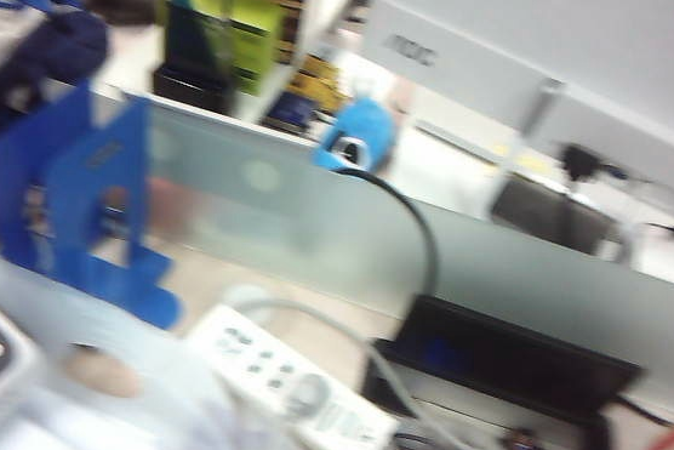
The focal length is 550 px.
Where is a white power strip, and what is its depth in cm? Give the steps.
Location: (349, 431)
Edge pixels: (271, 414), (308, 360)
Size in the image = √((308 − 271)² + (414 − 360)²) = 65 px
Real size ≈ 6.0 cm
Depth = focal length × real size ÷ size in the image = 550 × 6.0 ÷ 65 = 50.8 cm
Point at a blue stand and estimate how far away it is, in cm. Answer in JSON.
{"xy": [39, 147], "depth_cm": 44.3}
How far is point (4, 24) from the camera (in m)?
0.65
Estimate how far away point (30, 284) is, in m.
0.46
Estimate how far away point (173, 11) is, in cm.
61.8
